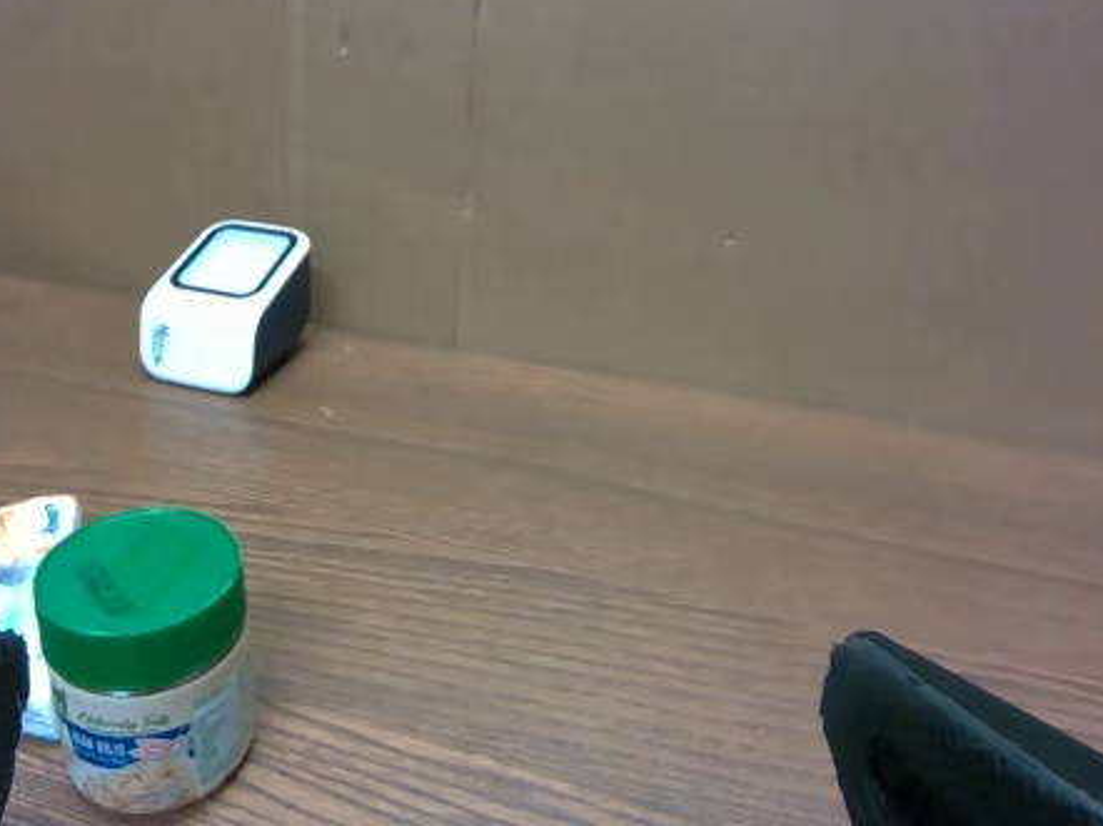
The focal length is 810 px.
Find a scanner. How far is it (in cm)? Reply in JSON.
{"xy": [225, 305], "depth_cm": 54.6}
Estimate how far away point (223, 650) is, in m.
0.26
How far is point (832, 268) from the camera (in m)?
0.55
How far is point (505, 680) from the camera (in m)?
0.34
